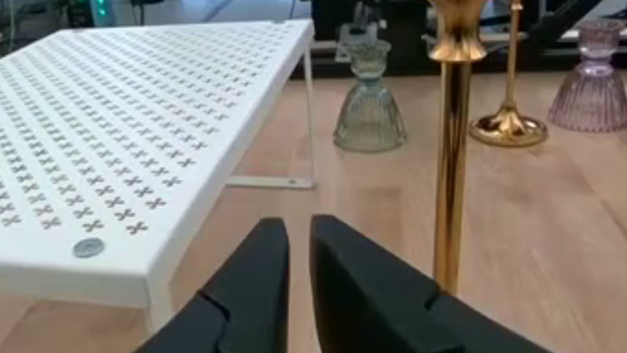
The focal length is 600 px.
Of point (611,252) and point (558,164), nearest the camera position is point (611,252).
The image puts point (34,182) at a depth of 9in.
For point (289,100) versus point (160,140), closer to the camera is point (160,140).
From the viewpoint of this photo, point (74,326) is 14in away.
Measured from the camera, point (26,280) is 7in away.
The estimated distance from point (611,252) to point (74,326) is 13in.
The distance from point (289,100) to point (26,280) is 21in.
